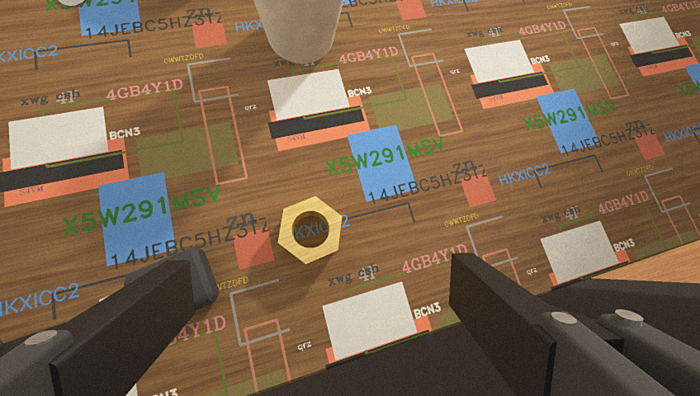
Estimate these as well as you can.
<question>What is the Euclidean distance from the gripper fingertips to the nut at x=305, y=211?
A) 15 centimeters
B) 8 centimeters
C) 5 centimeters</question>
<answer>B</answer>
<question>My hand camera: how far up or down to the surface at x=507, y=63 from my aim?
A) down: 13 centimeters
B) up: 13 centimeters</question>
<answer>B</answer>
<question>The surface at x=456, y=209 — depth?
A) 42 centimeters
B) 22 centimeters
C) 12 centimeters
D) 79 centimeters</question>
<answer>B</answer>
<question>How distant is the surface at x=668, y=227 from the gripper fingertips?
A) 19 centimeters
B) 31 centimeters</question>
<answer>B</answer>
